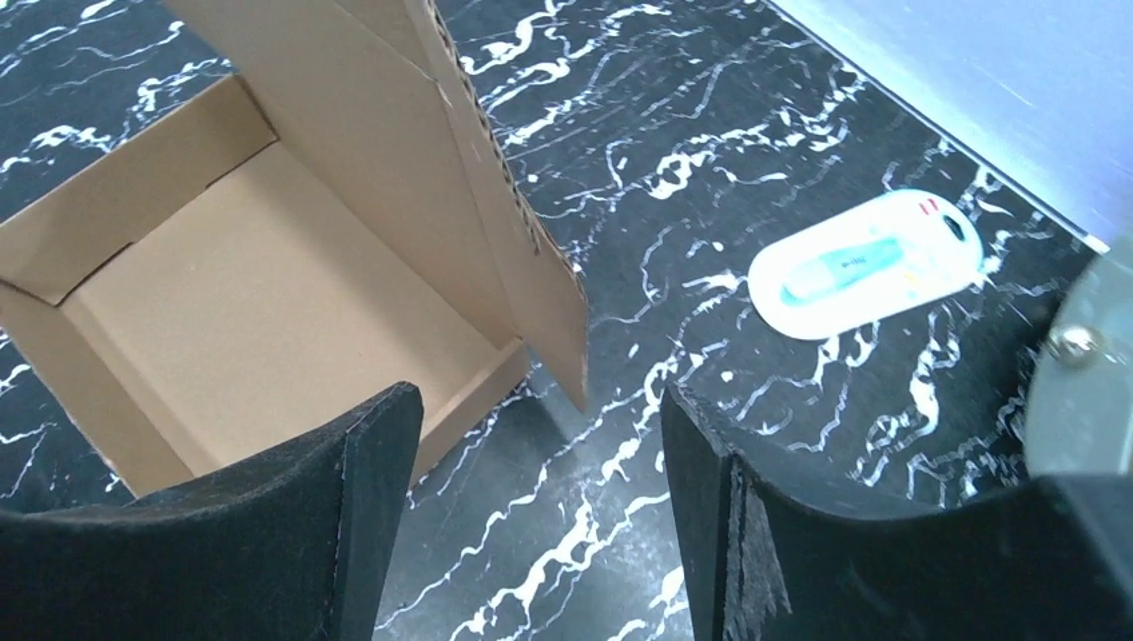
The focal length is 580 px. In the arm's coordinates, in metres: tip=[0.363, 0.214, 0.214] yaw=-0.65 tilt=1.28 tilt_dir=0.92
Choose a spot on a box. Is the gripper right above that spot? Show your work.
Box: at (297, 257)
Where the gripper would land: (550, 495)
Offset right in the image ≈ -0.167 m
Offset up in the image ≈ 0.152 m
Image right, in the arm's axes = (cos(yaw), sin(yaw)) = (cos(-0.65), sin(-0.65)) = (0.796, -0.605)
Image up, in the arm's axes = (-sin(yaw), cos(yaw)) = (0.605, 0.796)
Move = offset right * image right + offset up * image up = -0.167 * (0.796, -0.605) + 0.152 * (0.605, 0.796) = (-0.041, 0.222) m
Goal = tip + move = (0.363, 0.214) + (-0.041, 0.222) = (0.322, 0.436) m
Length of the move = sqrt((-0.041)^2 + 0.222^2) = 0.226 m
Lined up (within 0.02 m)? 0.226 >= 0.02, so no
